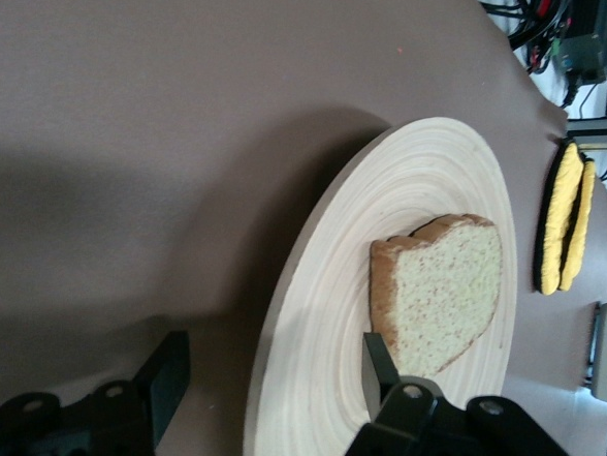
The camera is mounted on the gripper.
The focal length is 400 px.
Question: If the gripper is at the image centre, which way, left or right, must it move in the image to get away from the plate located at [427, 169]?
Answer: left

Question: If the robot kept only the left half of the image, would the part of the plate located at [427, 169] still be visible?
Answer: no

